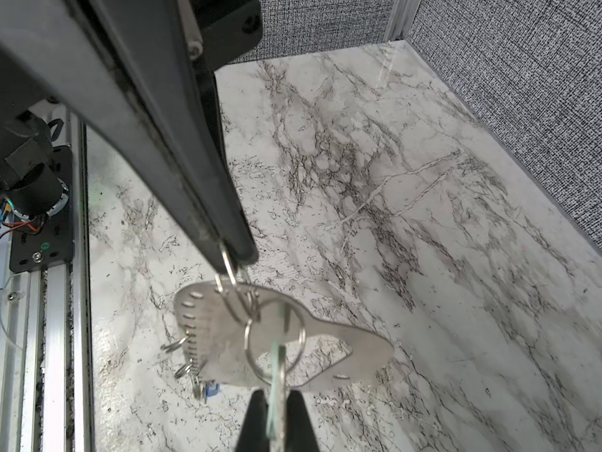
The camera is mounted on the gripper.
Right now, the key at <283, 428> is 1.7 cm from the gripper tips.
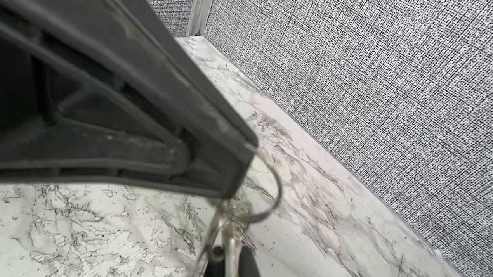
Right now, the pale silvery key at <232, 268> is 1.5 cm from the gripper tips.
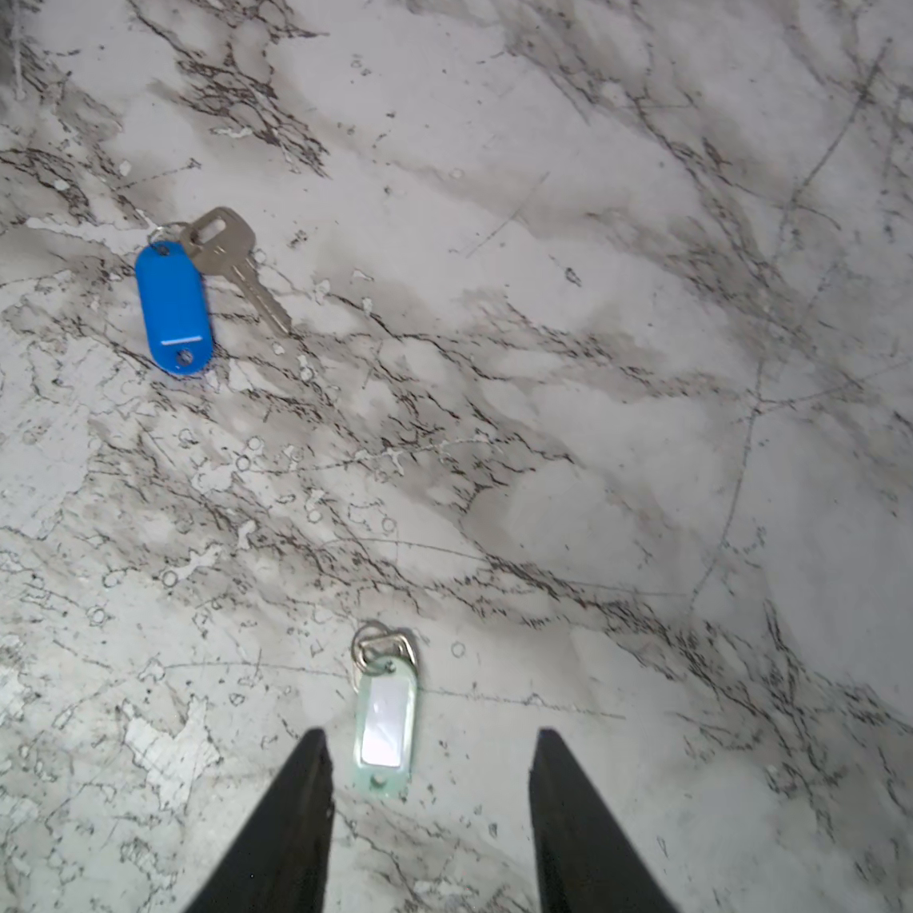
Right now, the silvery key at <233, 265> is 18.5 cm from the gripper tips.
